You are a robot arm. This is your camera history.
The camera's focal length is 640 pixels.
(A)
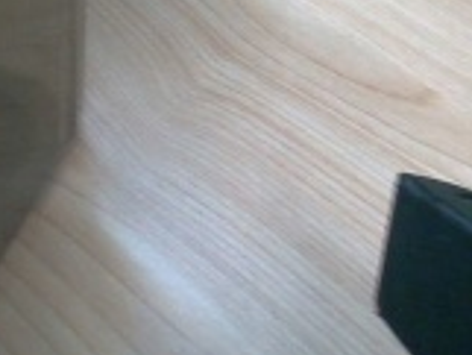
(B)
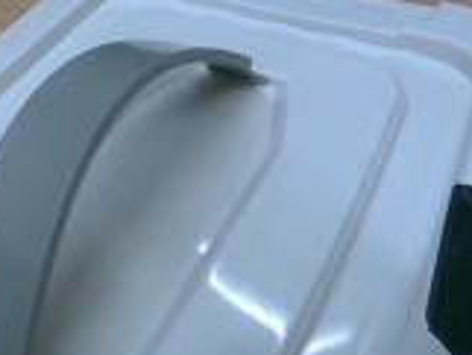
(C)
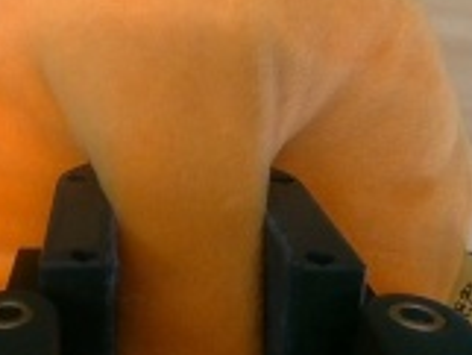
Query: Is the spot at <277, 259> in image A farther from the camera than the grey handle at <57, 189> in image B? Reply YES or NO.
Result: YES
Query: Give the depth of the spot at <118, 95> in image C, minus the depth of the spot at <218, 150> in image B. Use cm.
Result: -8.6
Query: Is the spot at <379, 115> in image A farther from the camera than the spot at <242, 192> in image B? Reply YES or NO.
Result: YES
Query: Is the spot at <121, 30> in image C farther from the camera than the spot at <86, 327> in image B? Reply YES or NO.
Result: NO
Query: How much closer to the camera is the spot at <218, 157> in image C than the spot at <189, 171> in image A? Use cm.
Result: 8.5
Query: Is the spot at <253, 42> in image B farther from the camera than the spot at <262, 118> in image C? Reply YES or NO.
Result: YES
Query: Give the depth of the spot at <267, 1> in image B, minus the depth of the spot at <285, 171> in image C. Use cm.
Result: 11.4
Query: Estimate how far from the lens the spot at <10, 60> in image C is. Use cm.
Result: 9.2
